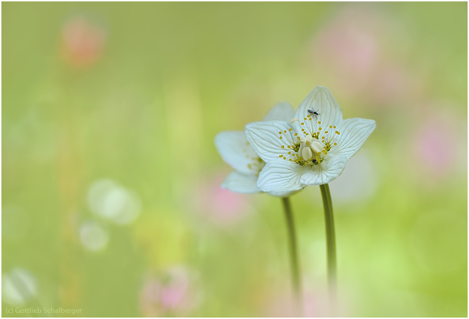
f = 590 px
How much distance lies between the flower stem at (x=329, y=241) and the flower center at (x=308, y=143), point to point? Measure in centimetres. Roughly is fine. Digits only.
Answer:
2
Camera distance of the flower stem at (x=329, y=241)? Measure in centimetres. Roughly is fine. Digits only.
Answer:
10
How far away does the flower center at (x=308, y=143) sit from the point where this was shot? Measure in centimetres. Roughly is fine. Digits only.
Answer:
11
